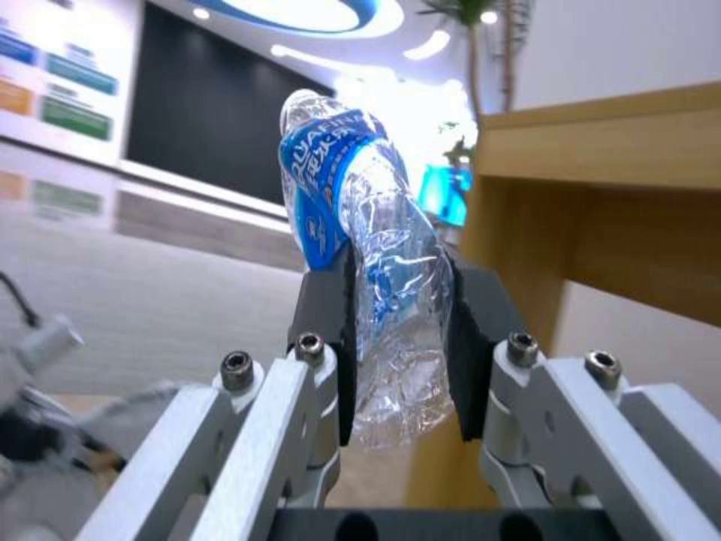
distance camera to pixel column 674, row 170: 53.9 centimeters
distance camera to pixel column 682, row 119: 53.7 centimeters
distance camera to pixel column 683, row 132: 53.4 centimeters
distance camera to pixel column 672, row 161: 54.2 centimeters
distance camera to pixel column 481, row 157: 84.2 centimeters
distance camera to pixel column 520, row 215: 90.7 centimeters
